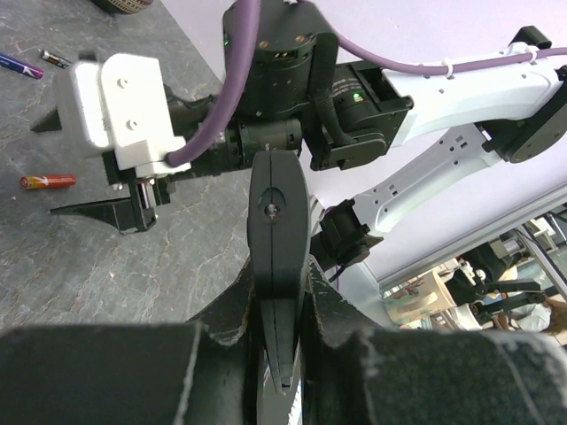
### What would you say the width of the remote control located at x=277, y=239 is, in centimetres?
1.2 cm.

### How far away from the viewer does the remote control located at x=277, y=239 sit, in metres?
0.074 m.

